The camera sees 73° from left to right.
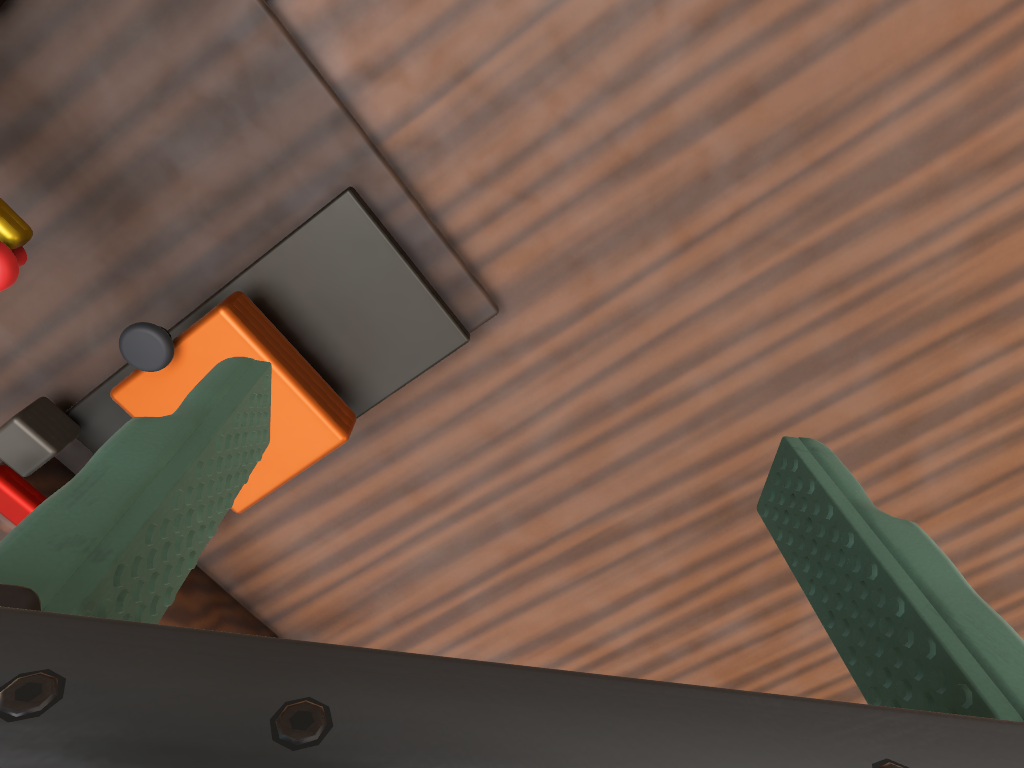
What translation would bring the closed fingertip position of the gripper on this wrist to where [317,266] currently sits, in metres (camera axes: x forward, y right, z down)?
(0.204, -0.103, -0.072)

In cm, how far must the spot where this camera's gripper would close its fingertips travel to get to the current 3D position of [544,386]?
26.1

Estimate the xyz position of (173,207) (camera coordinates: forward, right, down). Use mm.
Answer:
(354, -173, -90)

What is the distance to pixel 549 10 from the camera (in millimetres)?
329

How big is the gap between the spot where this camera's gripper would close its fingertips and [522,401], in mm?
264

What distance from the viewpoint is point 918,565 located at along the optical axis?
112mm

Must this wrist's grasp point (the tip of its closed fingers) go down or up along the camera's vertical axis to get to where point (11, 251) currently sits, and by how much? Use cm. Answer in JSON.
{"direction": "up", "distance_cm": 6.3}

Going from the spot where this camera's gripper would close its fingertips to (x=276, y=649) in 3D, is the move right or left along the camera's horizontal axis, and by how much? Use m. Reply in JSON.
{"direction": "left", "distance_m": 0.024}

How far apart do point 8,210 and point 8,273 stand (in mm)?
30

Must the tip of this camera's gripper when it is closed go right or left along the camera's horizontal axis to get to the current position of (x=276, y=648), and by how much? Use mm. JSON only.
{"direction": "left", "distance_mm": 24}

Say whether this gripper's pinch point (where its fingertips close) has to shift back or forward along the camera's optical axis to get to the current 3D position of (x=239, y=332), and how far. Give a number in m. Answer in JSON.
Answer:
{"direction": "forward", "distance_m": 0.172}

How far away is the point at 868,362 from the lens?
0.408 m

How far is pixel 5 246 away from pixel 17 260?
0.013m

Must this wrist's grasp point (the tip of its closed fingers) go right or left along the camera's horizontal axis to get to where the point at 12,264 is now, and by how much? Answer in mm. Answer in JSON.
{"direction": "left", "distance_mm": 196}

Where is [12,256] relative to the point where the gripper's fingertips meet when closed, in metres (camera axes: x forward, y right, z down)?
(0.115, -0.196, -0.061)

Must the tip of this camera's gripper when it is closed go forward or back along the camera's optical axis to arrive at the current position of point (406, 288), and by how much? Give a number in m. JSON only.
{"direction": "forward", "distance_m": 0.209}

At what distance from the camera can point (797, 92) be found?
1.134 ft

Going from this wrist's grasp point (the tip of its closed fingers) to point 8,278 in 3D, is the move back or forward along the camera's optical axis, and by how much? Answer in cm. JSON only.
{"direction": "forward", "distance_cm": 11.5}

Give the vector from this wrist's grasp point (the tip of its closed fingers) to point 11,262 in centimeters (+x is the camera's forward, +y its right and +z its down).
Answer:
(11.4, -19.6, -5.9)
